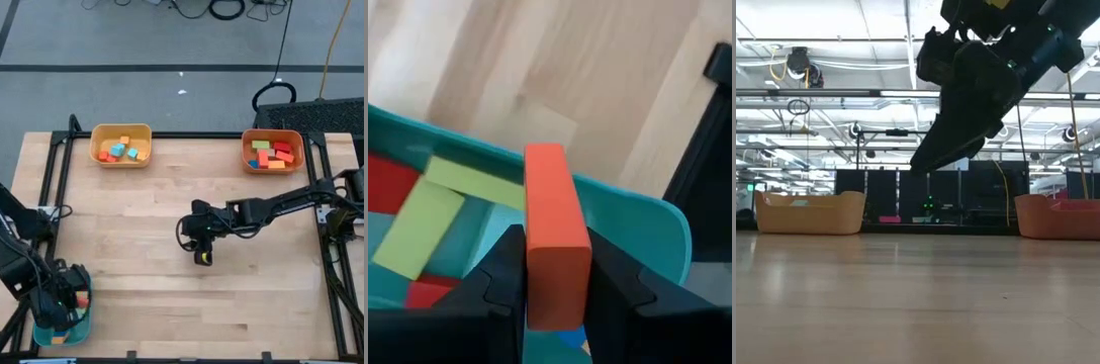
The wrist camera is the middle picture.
Give your best guess for how wide the orange bar seen at (552, 238) is.
=> about 1.5 cm
How far is the orange bar seen at (552, 238) from where the picture was taken?
=> about 7.6 cm
